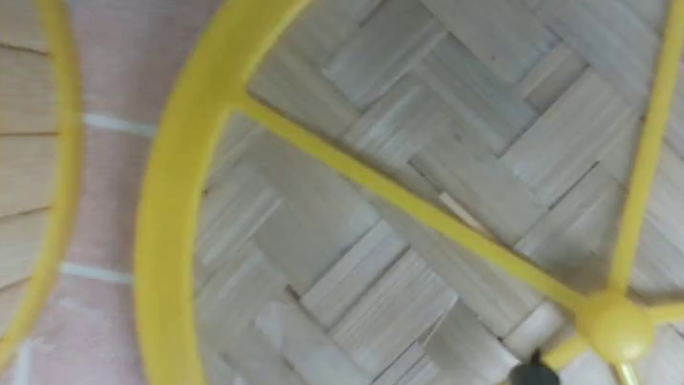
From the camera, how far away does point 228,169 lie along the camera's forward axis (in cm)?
20.6

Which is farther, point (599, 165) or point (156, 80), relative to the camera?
point (156, 80)

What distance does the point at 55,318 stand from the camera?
0.237 meters

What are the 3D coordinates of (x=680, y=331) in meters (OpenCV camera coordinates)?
(0.081, 0.033, 0.205)

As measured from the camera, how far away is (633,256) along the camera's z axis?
20.0cm

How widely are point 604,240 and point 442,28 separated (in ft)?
0.202

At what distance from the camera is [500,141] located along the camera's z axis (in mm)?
196

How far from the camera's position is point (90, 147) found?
8.96 inches

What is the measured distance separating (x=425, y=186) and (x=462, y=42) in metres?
0.034

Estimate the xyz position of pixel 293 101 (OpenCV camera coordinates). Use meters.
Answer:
(-0.011, -0.021, 0.201)

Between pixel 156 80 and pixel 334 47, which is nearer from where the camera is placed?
pixel 334 47

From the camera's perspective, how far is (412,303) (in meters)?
0.207

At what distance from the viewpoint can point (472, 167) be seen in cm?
19.6

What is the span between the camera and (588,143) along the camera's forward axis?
0.196 m

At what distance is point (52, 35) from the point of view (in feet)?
0.706

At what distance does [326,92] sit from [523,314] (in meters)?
0.069

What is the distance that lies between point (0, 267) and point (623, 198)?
139 mm

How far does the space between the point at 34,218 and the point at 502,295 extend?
11.0 cm

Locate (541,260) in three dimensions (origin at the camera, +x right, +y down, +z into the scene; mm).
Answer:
(47, 16, 200)

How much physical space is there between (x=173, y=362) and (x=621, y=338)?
10.9 centimetres
